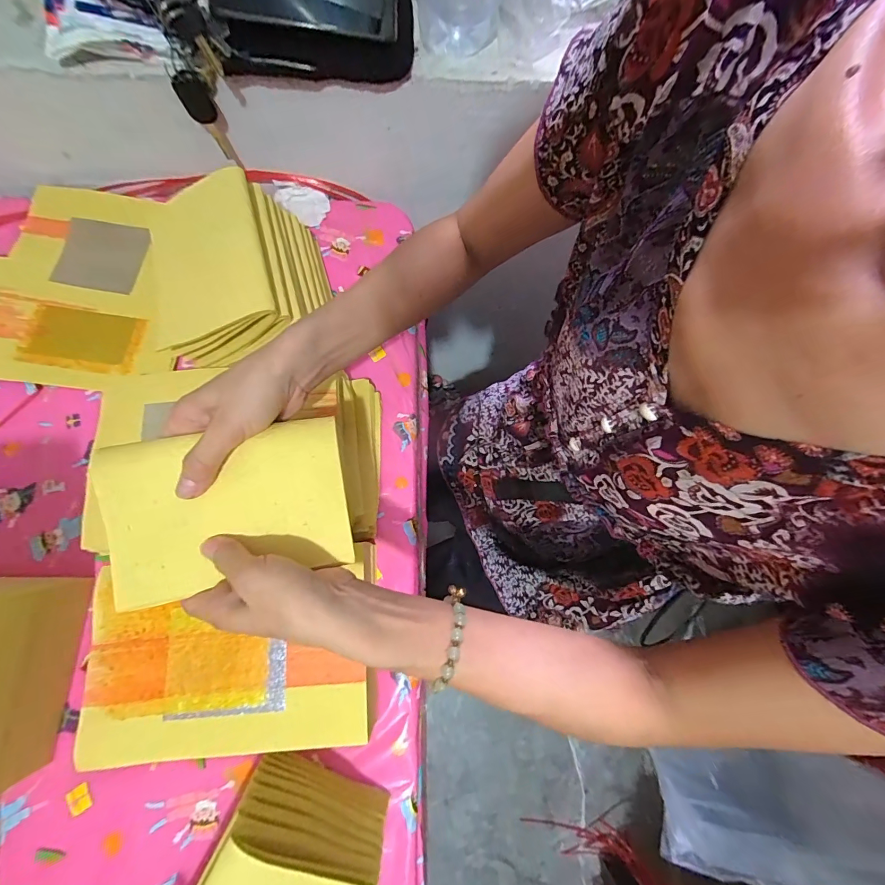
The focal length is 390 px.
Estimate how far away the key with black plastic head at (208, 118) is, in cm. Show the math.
Endpoints: (182, 69), (243, 169)
Real size ≈ 13.1 cm
Apparent size = √((243 − 182)² + (169 − 69)²) = 117 px
Depth = focal length × real size / apparent size = 390 × 13.1 / 117 = 43.7 cm
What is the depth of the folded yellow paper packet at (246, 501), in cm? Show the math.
Endpoints: (104, 532), (344, 489)
Real size ≈ 17.2 cm
Apparent size = √((344 − 104)² + (532 − 489)²) = 244 px
Depth = focal length × real size / apparent size = 390 × 17.2 / 244 = 27.5 cm
